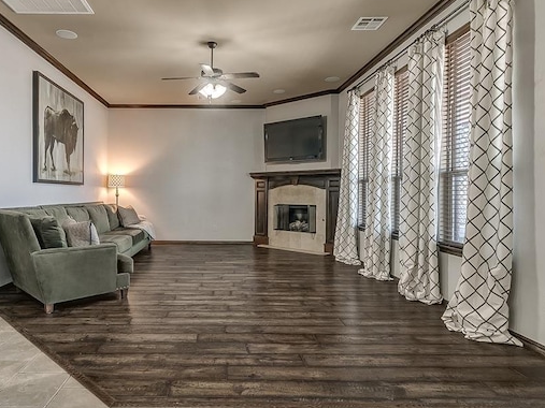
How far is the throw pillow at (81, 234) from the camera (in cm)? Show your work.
Opposite edges: (65, 233), (97, 233)
Real size ≈ 34.9 cm
Apparent size = 97 - 65 = 32 px
Focal length ≈ 350 px
Depth = focal length * real size / apparent size = 350 * 34.9 / 32 = 381.7 cm
